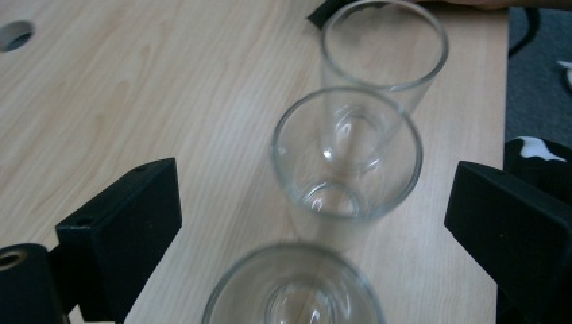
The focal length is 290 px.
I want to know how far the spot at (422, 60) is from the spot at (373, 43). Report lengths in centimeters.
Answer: 5.0
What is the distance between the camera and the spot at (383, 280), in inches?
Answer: 7.9
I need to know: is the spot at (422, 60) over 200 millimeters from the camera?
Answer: yep
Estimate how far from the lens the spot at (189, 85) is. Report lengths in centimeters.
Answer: 28.3
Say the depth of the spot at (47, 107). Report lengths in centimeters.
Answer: 28.6
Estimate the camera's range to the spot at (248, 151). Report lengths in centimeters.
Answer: 24.9
